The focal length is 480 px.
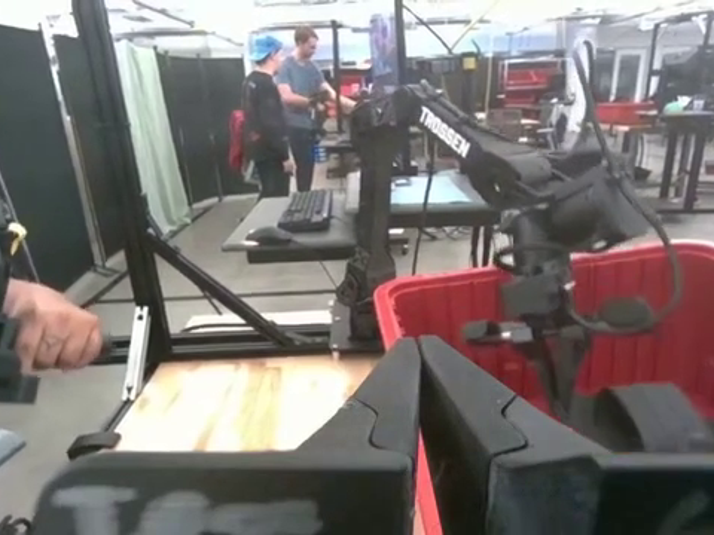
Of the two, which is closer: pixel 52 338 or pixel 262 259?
pixel 52 338

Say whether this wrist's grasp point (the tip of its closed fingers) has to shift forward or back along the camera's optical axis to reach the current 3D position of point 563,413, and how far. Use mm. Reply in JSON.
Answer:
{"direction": "forward", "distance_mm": 370}

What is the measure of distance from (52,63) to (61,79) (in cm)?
10.4

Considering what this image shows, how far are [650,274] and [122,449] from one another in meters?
0.727

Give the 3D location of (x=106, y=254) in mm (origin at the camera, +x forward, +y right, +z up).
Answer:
(3602, -1844, 93)

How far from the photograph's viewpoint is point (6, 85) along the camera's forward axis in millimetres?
2686

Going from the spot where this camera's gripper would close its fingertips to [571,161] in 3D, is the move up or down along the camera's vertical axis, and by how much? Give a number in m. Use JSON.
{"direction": "up", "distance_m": 0.136}

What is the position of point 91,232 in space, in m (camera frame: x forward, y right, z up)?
(3.484, -1.889, 0.249)

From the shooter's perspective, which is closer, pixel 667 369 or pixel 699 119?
pixel 667 369

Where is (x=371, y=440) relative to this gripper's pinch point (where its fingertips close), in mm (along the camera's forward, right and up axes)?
(-48, -12, -3)

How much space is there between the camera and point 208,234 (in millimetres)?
4254

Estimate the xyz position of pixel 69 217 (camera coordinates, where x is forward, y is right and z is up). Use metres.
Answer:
(3.228, -1.896, 0.329)

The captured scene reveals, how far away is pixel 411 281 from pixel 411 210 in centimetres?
65.5

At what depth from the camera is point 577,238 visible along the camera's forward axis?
0.466 meters

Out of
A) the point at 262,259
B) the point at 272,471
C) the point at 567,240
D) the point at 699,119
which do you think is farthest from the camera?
the point at 699,119

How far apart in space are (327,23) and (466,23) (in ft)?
4.143

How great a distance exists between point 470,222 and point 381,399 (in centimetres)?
120.7

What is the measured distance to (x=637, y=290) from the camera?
24.33 inches

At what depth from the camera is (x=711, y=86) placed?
425.3cm

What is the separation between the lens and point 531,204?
0.494 meters

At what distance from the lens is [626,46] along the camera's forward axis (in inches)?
164.89

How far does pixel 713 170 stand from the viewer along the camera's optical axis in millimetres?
4343

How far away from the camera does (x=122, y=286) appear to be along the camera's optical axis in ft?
10.828

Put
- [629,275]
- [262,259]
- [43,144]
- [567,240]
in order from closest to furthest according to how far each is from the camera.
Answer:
[567,240]
[629,275]
[262,259]
[43,144]

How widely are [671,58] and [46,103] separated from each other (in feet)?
16.196

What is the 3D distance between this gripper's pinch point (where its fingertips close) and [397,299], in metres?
0.489

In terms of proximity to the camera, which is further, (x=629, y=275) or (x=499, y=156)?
(x=629, y=275)
